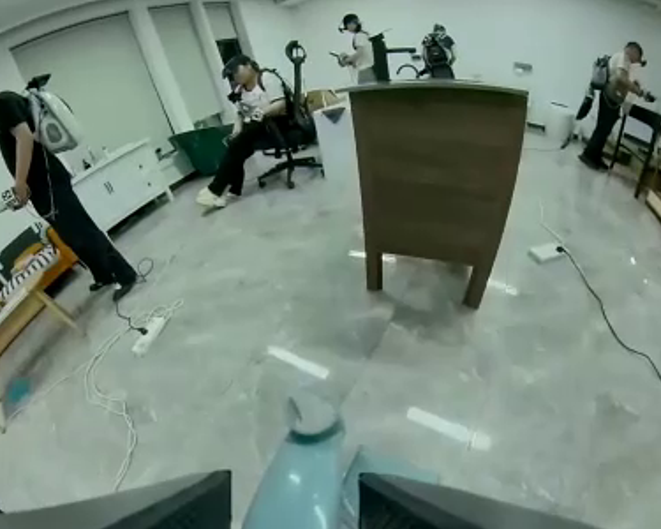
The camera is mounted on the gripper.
**Question:** In this image, is the point at (x=168, y=420) over 40 centimetres away from the camera? Write 1 for yes and 0 for no.
**Answer:** 1

**Question:** Please compare the brown desk seen at (x=439, y=170) and the point at (x=62, y=325) and say which is nearer to the camera.
**Answer:** The brown desk seen at (x=439, y=170).

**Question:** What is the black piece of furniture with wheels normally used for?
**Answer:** It is an office chair, used for sitting on, usually at a desk.

**Question:** Between the point at (x=242, y=159) and the point at (x=231, y=457), what's closest to the camera?
**Answer:** The point at (x=231, y=457).

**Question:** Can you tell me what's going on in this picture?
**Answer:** Several people wearing headgear, some with backpacks, are spread around a bright room with a shiny grey floor, furniture and loose cables, while a light blue object sits between the dark gripper jaws in front.

**Question:** How far away from the viewer does the point at (x=312, y=120) sit? (Unit: centimetres)
**Answer:** 224.5 centimetres.

